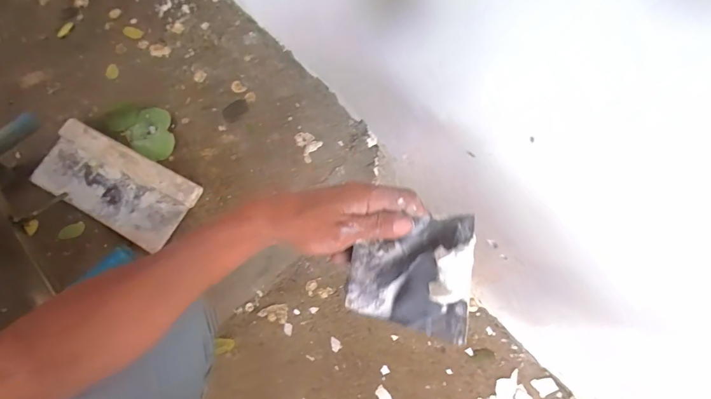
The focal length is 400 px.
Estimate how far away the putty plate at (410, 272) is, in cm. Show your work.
Edges: (459, 214), (459, 345)
Physical size ~ 10.7 cm
Size in pixels = 345 - 214 = 131 px
Distance from the camera = focal length * physical size / size in pixels = 400 * 10.7 / 131 = 32.7 cm
